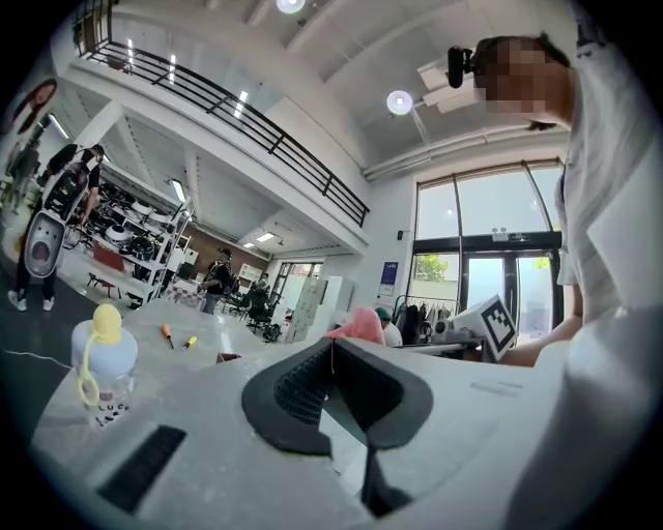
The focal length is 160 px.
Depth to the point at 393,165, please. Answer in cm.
approximately 344.6cm
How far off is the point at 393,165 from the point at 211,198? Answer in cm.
approximately 459.1cm
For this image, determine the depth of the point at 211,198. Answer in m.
approximately 3.137m
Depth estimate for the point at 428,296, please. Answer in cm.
approximately 249.8cm
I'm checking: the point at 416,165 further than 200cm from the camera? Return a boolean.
true
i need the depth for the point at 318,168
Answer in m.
approximately 2.961m
